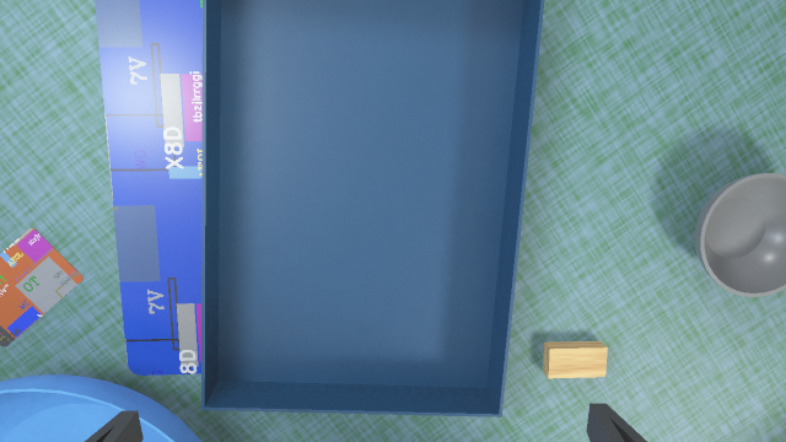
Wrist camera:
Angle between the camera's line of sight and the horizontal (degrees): 79
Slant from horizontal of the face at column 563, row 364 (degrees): 0
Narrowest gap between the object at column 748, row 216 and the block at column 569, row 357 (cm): 10
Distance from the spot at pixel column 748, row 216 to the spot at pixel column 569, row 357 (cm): 18
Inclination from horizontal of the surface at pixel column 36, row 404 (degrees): 32
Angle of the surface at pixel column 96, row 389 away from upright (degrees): 5
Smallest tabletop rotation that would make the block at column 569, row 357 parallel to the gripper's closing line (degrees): 1
